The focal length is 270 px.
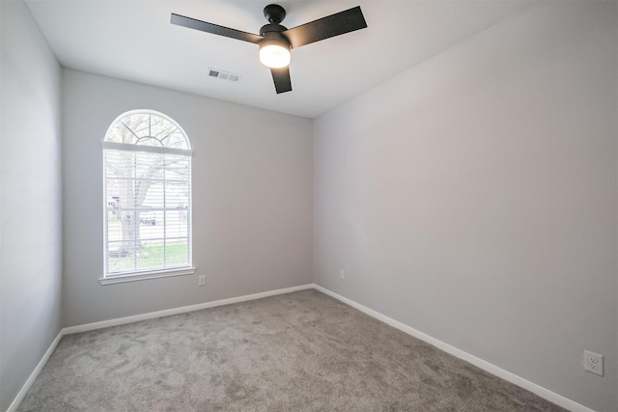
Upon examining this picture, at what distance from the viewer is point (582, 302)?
1.71m

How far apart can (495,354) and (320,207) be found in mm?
2716

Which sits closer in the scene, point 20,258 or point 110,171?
point 20,258

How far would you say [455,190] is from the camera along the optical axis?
2.43 meters

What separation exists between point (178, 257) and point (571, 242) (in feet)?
12.3

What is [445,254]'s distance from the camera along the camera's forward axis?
2.51 m

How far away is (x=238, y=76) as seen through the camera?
9.83 ft

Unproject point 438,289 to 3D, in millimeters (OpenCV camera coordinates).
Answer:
(1213, 785, 2559)

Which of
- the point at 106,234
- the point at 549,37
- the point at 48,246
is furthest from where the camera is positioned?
the point at 106,234

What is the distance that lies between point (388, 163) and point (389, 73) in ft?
3.10

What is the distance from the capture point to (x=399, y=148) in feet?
9.65

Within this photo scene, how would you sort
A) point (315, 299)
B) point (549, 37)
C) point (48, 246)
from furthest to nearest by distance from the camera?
point (315, 299) → point (48, 246) → point (549, 37)

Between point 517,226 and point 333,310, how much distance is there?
7.28 ft

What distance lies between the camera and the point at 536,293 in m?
1.92

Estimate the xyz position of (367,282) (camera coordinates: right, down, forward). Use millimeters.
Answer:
(718, 938, 3369)

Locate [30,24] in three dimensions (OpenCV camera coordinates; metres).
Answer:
(-2.07, -1.35, 2.04)

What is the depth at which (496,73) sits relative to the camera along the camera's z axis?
7.00ft

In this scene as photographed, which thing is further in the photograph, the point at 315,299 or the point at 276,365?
the point at 315,299

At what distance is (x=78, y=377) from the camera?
210cm

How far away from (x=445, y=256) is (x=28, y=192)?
3395 millimetres

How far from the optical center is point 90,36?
230 centimetres

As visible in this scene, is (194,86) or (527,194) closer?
(527,194)

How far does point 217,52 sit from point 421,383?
3.25 m
